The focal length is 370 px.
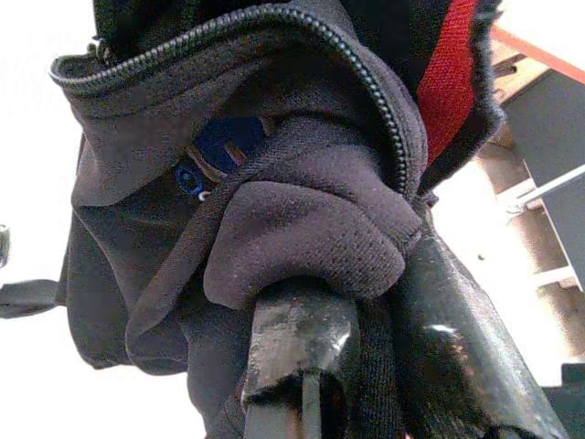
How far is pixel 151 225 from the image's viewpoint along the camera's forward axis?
0.425ft

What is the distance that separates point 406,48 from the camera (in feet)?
0.236

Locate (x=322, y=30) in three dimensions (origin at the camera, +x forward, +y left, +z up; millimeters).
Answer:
(61, -5, 31)

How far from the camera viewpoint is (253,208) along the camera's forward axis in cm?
6.3

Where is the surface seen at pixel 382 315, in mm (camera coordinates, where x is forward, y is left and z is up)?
(64, -15, -17)

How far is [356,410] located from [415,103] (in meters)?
0.058

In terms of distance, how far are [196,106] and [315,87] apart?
0.025 metres

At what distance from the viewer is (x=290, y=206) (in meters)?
0.060

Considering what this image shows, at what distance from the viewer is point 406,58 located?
0.239ft

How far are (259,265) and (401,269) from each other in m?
0.023

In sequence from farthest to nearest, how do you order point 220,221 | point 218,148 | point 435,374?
point 218,148 > point 220,221 > point 435,374

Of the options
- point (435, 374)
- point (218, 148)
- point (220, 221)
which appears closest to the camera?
point (435, 374)

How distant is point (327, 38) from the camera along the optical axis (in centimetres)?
6.2

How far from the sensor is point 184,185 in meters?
0.116

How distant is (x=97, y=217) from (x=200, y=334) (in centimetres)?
5.7

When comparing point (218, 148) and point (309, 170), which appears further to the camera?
point (218, 148)

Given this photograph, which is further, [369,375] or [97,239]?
[97,239]

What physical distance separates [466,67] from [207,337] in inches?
3.97

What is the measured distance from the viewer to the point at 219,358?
0.115 metres

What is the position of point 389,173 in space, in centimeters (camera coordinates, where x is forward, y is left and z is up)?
(6.9, -1.8, 0.8)

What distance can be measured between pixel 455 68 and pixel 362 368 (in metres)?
0.056

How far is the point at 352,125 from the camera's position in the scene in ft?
0.227

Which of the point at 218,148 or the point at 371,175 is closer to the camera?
the point at 371,175
